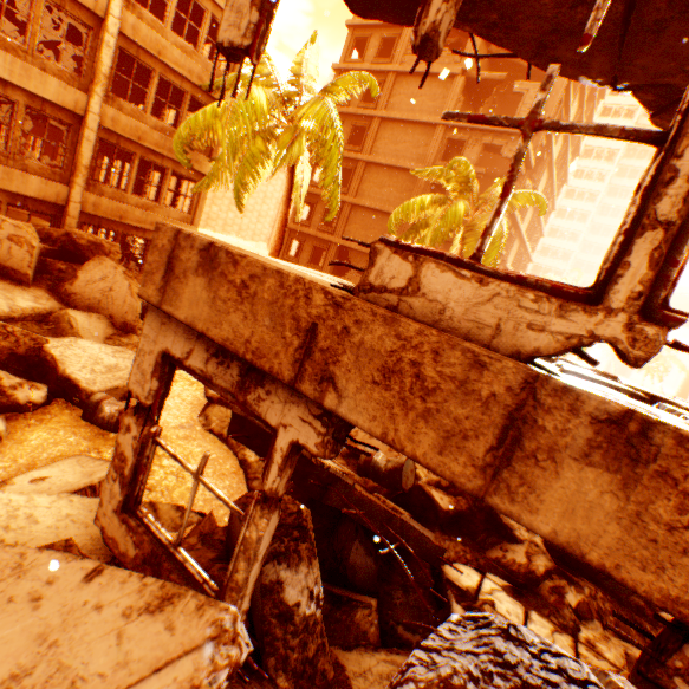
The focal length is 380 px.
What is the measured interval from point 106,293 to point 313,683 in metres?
9.75

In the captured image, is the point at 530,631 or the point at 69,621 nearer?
the point at 69,621

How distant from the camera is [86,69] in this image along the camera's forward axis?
11.8m

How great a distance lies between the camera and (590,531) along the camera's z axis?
5.40 feet

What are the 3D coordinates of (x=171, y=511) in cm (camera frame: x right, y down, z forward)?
(-256, 246, 562)

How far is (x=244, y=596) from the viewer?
112 inches

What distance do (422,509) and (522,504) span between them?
15.4 ft

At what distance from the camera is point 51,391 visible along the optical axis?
23.2 feet

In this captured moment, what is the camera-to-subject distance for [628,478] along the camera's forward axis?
1580 millimetres

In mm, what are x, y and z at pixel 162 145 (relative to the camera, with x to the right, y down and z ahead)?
(-7167, -7821, 14516)

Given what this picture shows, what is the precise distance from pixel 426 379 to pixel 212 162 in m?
17.5

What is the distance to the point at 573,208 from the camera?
57.2 m

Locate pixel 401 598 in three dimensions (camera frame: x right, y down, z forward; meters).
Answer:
(0.71, 3.20, 4.88)

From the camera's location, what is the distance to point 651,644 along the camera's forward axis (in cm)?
172

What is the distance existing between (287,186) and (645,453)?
13769 millimetres

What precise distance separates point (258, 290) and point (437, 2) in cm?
194

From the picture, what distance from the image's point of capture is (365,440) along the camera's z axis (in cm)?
787

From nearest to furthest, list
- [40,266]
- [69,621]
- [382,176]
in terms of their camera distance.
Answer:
[69,621]
[40,266]
[382,176]

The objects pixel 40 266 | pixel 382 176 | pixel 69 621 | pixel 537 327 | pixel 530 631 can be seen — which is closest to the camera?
pixel 537 327

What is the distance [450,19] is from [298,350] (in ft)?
6.91

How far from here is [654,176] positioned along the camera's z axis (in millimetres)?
1651

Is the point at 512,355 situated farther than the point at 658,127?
No

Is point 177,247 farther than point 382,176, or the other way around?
point 382,176
